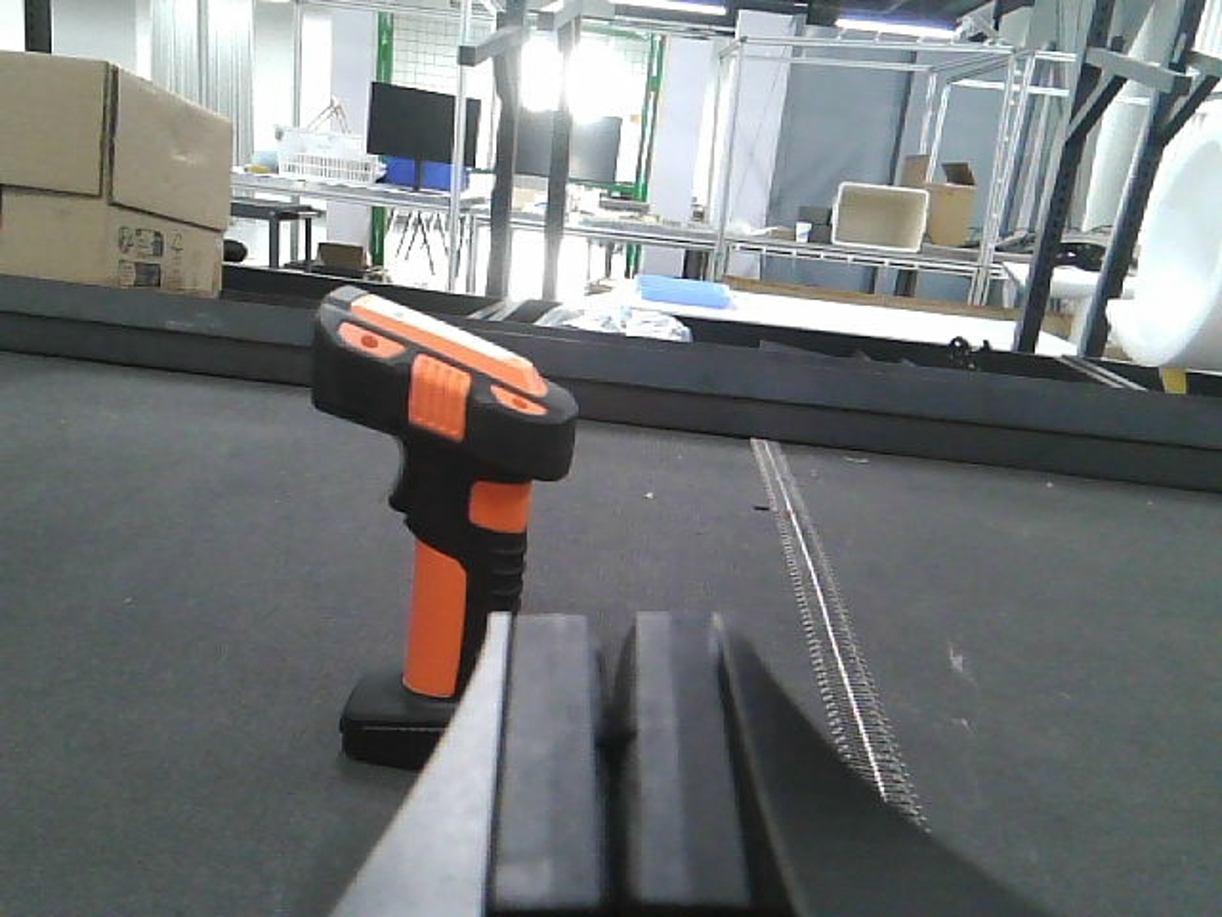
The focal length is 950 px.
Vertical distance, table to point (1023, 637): 0 inches.
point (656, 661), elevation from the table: 7 inches.
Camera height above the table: 9 inches.
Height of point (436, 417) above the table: 6 inches.
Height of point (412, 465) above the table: 5 inches.
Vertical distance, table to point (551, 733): 7 inches.
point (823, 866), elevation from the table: 7 inches.
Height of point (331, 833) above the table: 0 inches.
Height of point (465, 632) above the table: 2 inches.
